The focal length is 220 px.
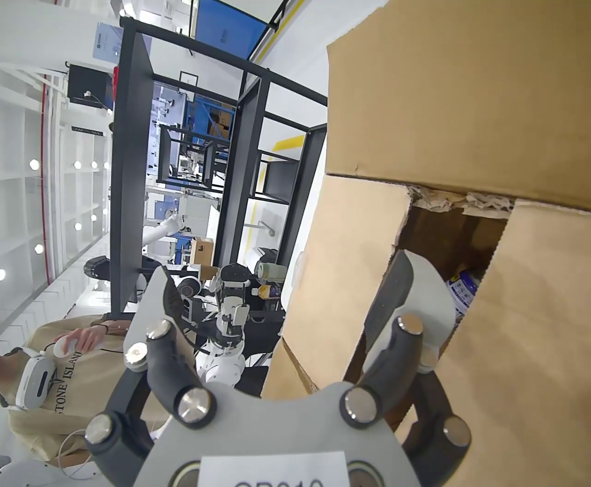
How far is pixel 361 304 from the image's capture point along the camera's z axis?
0.20 meters

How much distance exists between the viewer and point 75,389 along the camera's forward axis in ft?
2.16

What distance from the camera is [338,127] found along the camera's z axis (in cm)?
21.9

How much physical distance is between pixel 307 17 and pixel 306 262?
293.0 centimetres

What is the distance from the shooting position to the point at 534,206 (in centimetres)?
9.5

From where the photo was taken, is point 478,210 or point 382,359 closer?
point 382,359

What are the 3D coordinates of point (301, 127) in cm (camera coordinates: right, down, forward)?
(5.7, -53.3, 102.1)

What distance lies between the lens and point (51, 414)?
1.873 ft

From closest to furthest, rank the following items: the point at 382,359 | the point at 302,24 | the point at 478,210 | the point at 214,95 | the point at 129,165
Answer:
the point at 382,359
the point at 478,210
the point at 129,165
the point at 214,95
the point at 302,24

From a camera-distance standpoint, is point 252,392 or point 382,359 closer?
point 382,359

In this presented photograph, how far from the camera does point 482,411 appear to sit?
0.347 ft

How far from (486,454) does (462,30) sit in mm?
218

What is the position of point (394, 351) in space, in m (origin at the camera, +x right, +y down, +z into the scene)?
(0.033, 0.034, 0.071)

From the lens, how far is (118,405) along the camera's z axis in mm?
70

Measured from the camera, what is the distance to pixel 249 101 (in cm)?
81.3

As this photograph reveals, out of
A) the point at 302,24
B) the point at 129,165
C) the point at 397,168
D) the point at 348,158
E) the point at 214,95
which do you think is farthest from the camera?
the point at 302,24

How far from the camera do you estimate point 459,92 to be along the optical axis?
4.50 inches

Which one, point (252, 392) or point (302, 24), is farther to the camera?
point (302, 24)

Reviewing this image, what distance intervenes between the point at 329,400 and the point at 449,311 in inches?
2.08

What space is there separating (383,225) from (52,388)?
3.406ft

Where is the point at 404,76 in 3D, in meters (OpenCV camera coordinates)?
(0.077, -0.112, 0.142)

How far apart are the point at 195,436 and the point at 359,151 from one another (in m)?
0.21
